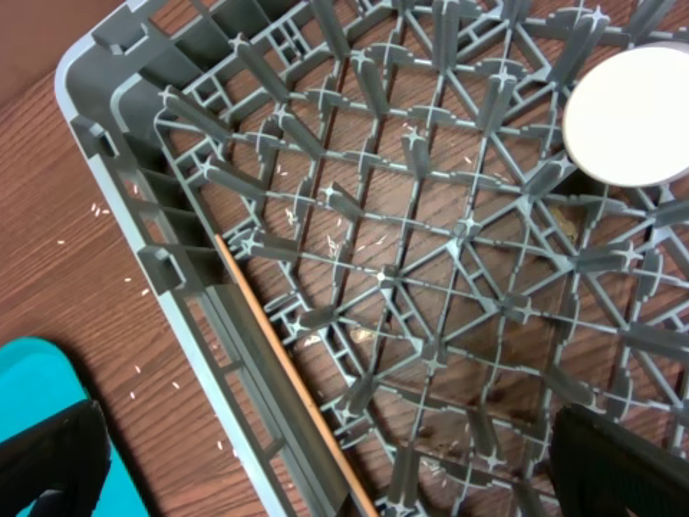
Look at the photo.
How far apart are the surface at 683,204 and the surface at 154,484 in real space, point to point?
Somewhere around 412 mm.
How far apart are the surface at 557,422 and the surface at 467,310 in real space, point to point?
Somewhere around 224 mm.
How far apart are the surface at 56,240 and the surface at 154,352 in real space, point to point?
Somewhere around 137 mm.
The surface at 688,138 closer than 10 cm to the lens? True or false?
False.
